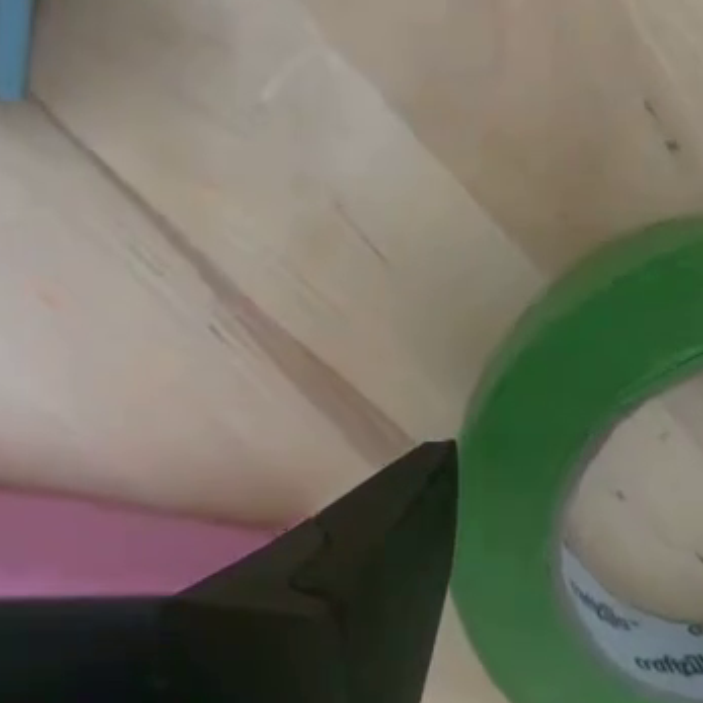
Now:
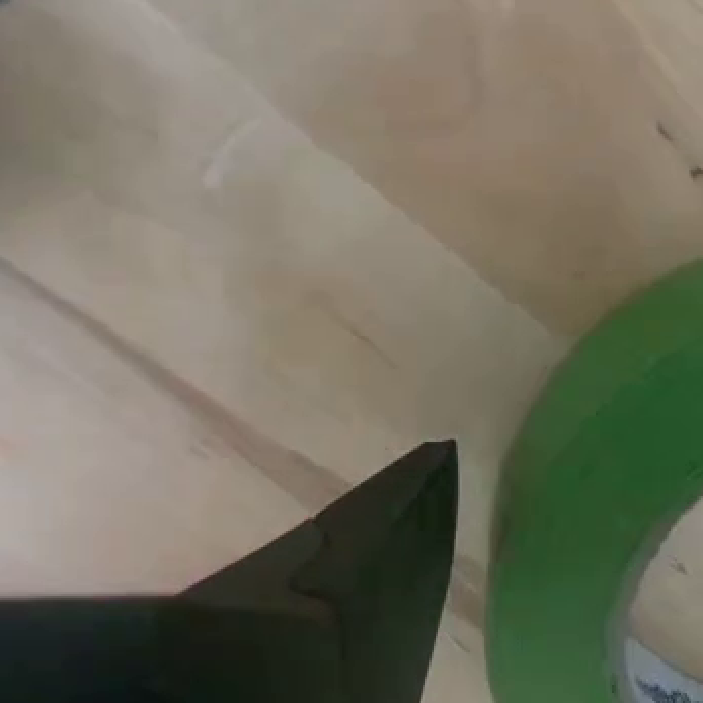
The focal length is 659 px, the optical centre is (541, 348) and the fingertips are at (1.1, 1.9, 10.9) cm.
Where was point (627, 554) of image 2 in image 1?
[567, 457]
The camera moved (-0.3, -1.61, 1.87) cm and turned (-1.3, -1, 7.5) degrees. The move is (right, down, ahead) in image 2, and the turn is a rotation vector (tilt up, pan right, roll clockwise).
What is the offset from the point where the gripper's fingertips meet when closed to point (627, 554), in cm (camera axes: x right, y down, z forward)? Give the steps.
In image 1: (567, 457)
Lens distortion: small
Without the rotation = (567, 457) rotated by (1.3, 1, -7.5) degrees = (591, 437)
Shift in y = 437 - 554 = -117 px
Pixels from centre = 437 - 348 = 89 px
Depth = (focal length * move down - pixels from centre * move ahead) / shift = (659 * (-1.61) - 89 * 1.87) / (-117) = (-1060.99 - 166.43) / (-117) = -1227.42 / (-117) = 10.5 cm
Right of the camera = (x - centre x) * depth / focal length = (627 - 541) * 10.5 / 659 = 1.4 cm
Down from the camera = (y - centre y) * depth / focal length = (554 - 348) * 10.5 / 659 = 3.3 cm
From the fingertips = (right, down, depth) - fingertips = (1.4, 3.3, 10.5) - (1.1, 1.9, 10.9) = (0.3, 1.4, -0.4) cm
Would the fingertips close on that exact spot? maybe
